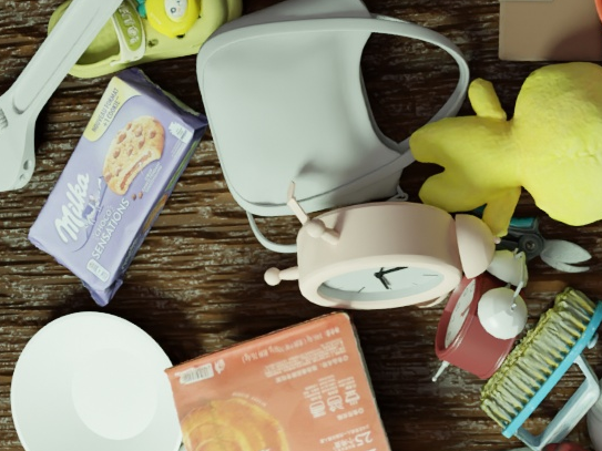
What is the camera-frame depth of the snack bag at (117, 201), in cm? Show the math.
Edges: (166, 91), (69, 271)
Physical size across the line of sight ≈ 18.4 cm
Size in the image = √((166 − 69)² + (271 − 91)²) = 204 px
Focal length ≈ 1020 px
Depth = focal length × physical size ÷ size in the image = 1020 × 18.4 ÷ 204 = 92.0 cm
